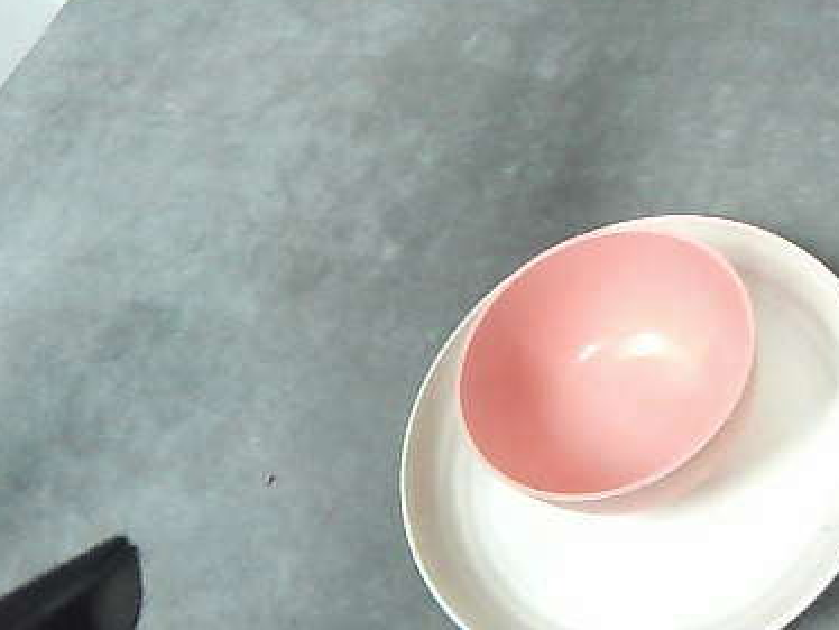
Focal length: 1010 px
- displacement to the plate at (x=718, y=575), fingertip origin, gripper axes
- right by 0.076 metres, down by 0.149 metres, forward by 0.210 metres
- If the gripper moves 0.5 metres in the direction it points, is it still short of the bowl at (x=606, y=362), or not?
- no
- Lateral offset, tool tip to the bowl at (x=606, y=362)?
- right by 0.042 metres
